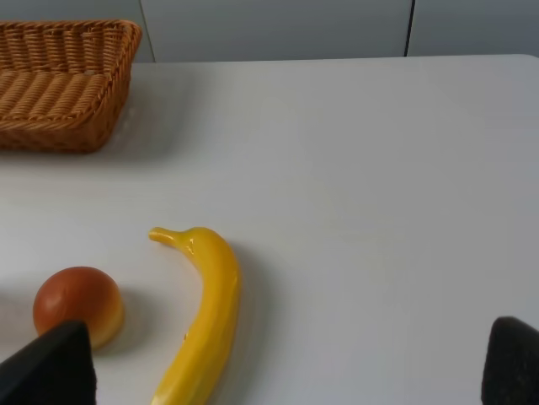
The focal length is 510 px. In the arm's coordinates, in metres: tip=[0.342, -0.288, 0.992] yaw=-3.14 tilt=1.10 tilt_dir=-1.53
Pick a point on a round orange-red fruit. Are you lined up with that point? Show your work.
Round orange-red fruit: pixel (80, 305)
Going straight down, the gripper lands: below the image
Offset right in the image ≈ -0.152 m
Offset up in the image ≈ 0.136 m
Image right, in the arm's axes = (cos(yaw), sin(yaw)) = (cos(-3.14), sin(-3.14)) = (-1.000, -0.002)
Image up, in the arm's axes = (-sin(yaw), cos(yaw)) = (0.002, -1.000)
Move = offset right × image right + offset up × image up = -0.152 × (-1.000, -0.002) + 0.136 × (0.002, -1.000) = (0.152, -0.136) m
Goal = tip + move = (0.342, -0.288) + (0.152, -0.136) = (0.494, -0.424) m
Distance to move = √(0.152² + (-0.136)²) = 0.204 m
Lined up (within 0.02 m)? 0.204 ≥ 0.02, so no
